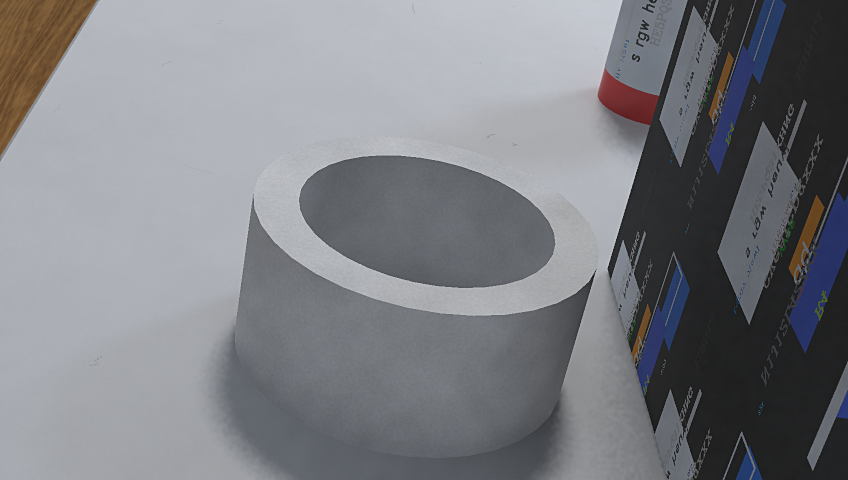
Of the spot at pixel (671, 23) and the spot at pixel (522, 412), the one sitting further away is the spot at pixel (671, 23).
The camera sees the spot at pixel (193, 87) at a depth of 53.9 cm.
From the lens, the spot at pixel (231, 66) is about 56.4 cm away.
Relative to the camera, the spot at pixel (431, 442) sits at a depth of 35.6 cm.
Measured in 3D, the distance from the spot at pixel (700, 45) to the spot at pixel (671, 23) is 17.8 cm.
